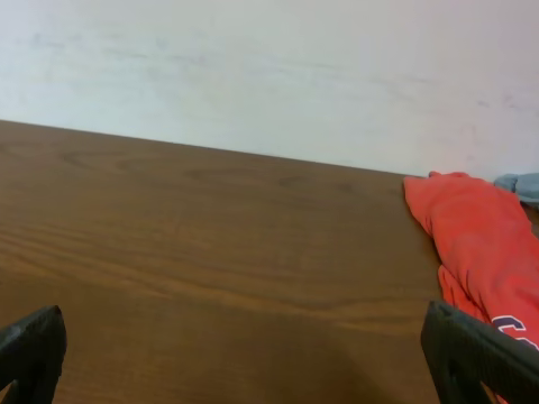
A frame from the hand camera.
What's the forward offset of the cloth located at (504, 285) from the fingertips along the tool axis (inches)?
Estimated 7.9 inches.

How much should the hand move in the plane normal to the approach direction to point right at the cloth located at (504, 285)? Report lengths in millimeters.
The gripper should go 242 millimeters to the right and 139 millimeters down.

